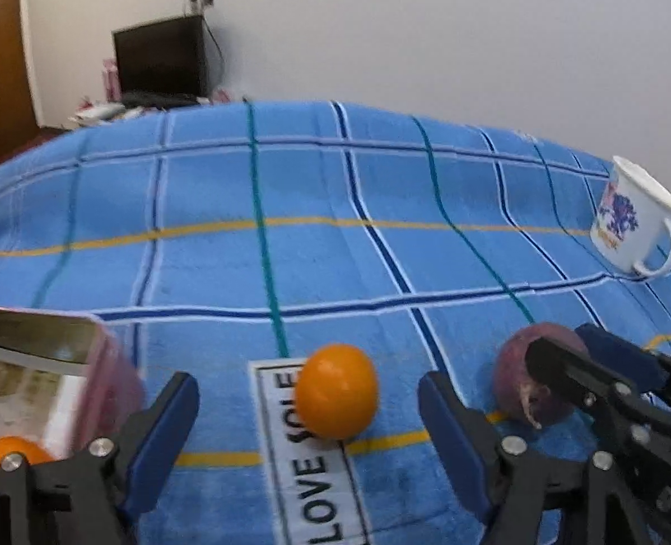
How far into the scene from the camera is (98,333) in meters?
0.112

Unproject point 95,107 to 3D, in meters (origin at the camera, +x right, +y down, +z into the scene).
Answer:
(-1.509, -1.097, 1.612)

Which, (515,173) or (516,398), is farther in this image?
(515,173)

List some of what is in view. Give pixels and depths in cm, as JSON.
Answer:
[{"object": "orange", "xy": [338, 390], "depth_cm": 12.3}]

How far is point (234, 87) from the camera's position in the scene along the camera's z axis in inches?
56.81

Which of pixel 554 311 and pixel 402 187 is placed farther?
pixel 402 187

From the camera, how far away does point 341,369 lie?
0.416ft

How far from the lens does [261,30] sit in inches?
47.69

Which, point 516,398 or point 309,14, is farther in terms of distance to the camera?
point 309,14

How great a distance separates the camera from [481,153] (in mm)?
300

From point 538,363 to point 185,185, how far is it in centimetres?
25.1

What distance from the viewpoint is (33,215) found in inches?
8.22

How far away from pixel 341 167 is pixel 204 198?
0.113m

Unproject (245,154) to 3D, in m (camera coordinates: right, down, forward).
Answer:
(-0.071, -0.096, 0.258)

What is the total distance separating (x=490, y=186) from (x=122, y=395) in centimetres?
33.0

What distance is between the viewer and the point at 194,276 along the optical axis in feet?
0.647

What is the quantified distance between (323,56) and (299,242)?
4.247 ft

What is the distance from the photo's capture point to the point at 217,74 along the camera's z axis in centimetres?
142.2
